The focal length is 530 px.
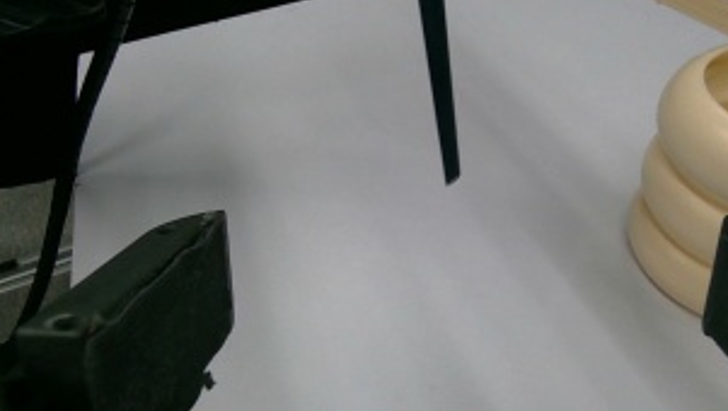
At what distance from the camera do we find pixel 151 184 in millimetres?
363

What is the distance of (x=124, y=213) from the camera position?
34.6 cm

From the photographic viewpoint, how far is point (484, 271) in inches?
10.64

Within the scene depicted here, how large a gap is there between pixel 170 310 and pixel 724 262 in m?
0.083

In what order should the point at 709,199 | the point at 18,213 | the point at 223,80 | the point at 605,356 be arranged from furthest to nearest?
1. the point at 18,213
2. the point at 223,80
3. the point at 605,356
4. the point at 709,199

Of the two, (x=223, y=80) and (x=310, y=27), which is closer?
(x=223, y=80)

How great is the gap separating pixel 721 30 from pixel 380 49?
0.307 m

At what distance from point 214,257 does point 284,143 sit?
11.69 inches

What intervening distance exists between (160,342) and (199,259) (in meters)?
0.014

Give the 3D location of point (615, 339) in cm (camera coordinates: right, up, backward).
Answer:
(11.5, -6.2, -23.2)

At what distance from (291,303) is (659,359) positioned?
176 millimetres

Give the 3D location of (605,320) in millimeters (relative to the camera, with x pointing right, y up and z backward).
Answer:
(114, -54, -239)

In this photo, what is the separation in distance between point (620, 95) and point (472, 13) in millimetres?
179

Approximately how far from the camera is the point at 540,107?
36.4 cm

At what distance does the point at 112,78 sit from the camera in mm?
475

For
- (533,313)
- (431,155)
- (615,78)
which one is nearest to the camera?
(533,313)

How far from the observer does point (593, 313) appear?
0.796ft

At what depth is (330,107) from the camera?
0.399 meters

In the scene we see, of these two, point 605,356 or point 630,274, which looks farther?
point 630,274

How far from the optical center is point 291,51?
47.1cm

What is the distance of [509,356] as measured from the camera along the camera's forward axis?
23.5 cm

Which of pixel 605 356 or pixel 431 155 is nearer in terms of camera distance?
pixel 605 356

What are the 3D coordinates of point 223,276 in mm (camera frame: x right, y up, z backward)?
(-23, -12, -89)
